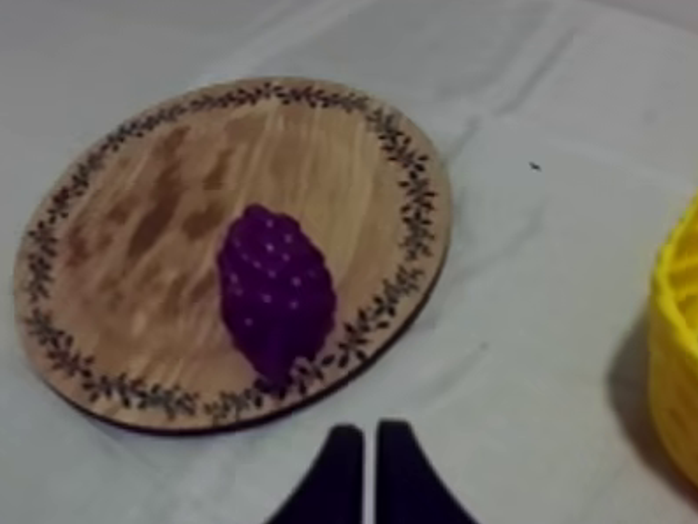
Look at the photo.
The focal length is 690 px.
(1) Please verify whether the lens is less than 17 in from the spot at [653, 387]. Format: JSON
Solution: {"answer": true}
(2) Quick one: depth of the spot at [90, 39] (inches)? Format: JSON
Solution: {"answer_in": 25.2}
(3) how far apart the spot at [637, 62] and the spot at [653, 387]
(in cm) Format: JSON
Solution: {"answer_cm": 33.5}
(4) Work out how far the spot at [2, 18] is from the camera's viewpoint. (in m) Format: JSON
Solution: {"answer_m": 0.720}
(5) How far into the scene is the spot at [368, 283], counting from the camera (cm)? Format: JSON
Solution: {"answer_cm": 39.4}
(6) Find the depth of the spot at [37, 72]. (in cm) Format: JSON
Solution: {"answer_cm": 61.5}
